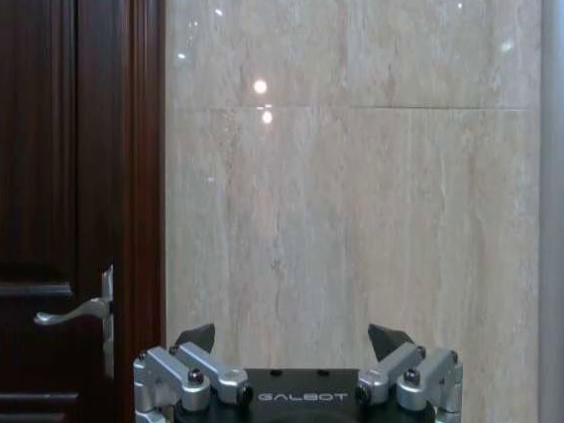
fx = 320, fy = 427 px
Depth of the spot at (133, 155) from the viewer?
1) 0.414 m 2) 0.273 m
1
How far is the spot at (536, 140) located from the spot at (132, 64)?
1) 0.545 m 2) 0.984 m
1
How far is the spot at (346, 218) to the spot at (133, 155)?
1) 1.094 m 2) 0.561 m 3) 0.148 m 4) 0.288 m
4
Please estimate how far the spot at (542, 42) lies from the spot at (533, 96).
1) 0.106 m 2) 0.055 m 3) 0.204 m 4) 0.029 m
2
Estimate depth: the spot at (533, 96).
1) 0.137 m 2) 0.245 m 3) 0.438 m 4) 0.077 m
3
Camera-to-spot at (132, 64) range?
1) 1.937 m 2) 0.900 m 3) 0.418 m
3
